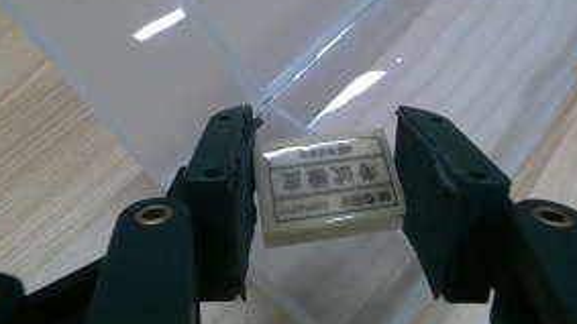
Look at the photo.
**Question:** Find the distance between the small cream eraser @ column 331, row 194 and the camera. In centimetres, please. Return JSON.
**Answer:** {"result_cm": 9}

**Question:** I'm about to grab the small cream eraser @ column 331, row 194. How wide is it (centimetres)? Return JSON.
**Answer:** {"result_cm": 3}

